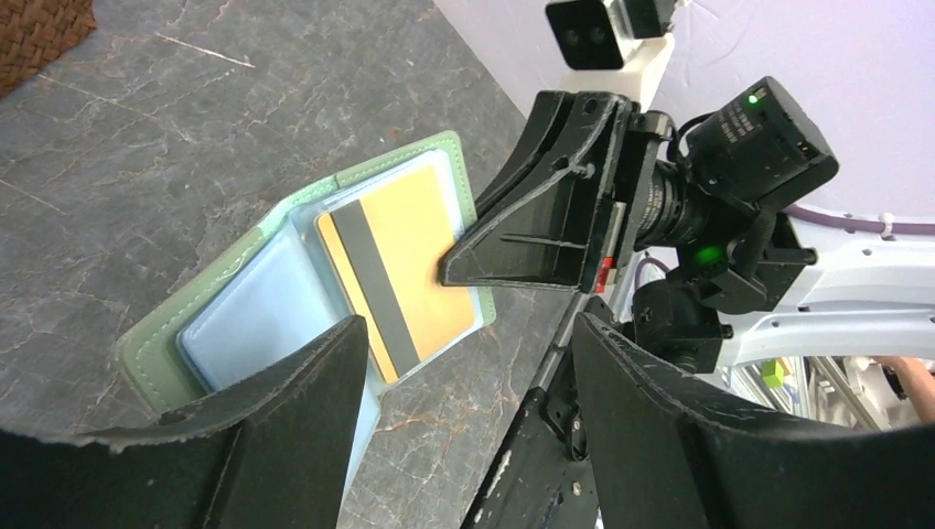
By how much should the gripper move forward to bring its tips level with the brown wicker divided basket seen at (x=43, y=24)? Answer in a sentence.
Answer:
To be level with the brown wicker divided basket seen at (x=43, y=24), the gripper must still advance 187 millimeters.
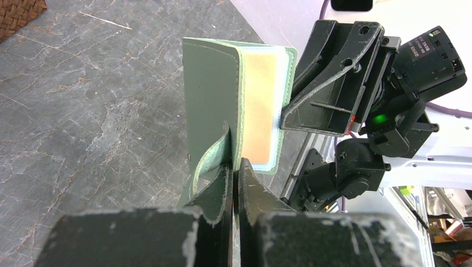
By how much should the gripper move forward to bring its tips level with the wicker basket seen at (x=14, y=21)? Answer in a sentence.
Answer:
To be level with the wicker basket seen at (x=14, y=21), the gripper must still advance 172 millimeters.
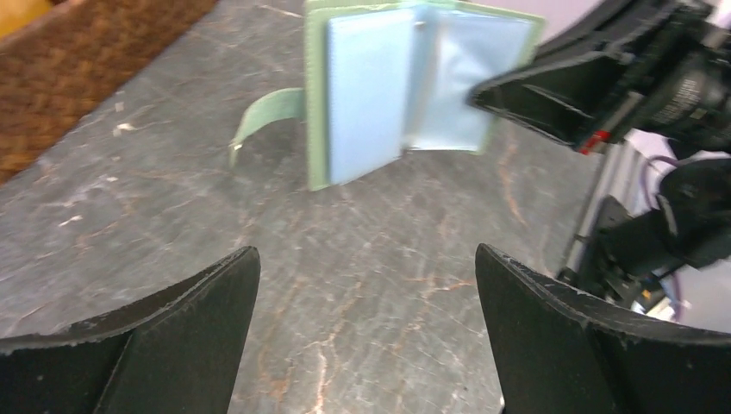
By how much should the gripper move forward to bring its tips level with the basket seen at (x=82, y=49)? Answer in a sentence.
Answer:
To be level with the basket seen at (x=82, y=49), the gripper must still advance 123 millimeters.
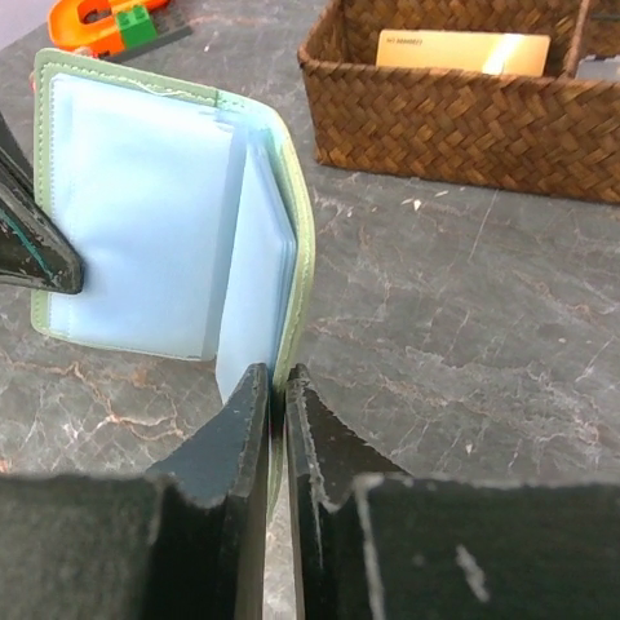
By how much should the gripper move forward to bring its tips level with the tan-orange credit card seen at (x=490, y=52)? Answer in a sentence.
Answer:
To be level with the tan-orange credit card seen at (x=490, y=52), the gripper must still advance 274 millimeters.
